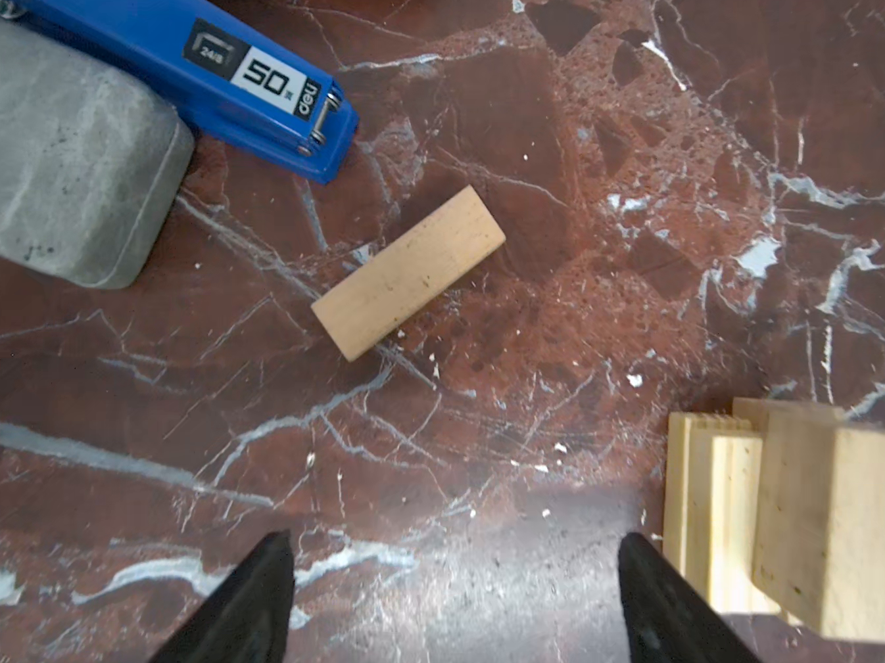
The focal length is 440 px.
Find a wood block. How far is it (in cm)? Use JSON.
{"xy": [413, 271], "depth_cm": 17.0}
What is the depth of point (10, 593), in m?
0.164
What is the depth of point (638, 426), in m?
0.191
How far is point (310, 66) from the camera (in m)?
0.149
